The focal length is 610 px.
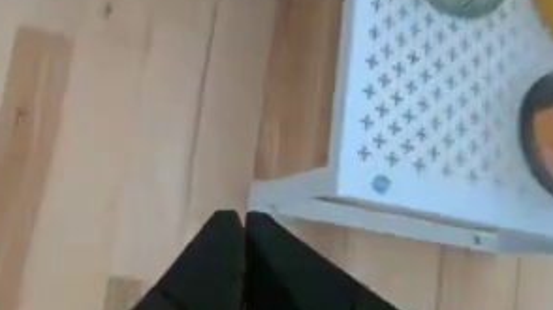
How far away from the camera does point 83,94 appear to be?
388 millimetres

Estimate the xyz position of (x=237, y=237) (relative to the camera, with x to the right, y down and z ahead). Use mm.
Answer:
(-6, 12, 91)

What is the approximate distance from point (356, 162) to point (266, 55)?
0.17 m

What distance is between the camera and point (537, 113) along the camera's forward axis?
13.47 inches

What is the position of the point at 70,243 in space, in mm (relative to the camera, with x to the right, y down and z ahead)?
(-128, 55, 368)

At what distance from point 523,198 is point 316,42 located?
0.19 m

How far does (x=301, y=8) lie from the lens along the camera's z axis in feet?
1.55

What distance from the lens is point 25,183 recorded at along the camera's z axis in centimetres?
36.1

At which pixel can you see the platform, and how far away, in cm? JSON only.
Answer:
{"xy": [395, 149], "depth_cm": 32.0}

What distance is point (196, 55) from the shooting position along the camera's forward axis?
16.92 inches

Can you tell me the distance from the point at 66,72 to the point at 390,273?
0.886ft

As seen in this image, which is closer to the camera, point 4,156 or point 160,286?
point 160,286

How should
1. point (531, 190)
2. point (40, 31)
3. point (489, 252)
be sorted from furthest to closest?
point (489, 252)
point (40, 31)
point (531, 190)

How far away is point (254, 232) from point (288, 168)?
0.35 m

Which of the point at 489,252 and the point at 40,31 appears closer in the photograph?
the point at 40,31

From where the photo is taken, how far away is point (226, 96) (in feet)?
1.42

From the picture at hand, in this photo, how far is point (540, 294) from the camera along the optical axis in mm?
515

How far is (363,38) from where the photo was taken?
0.32 meters
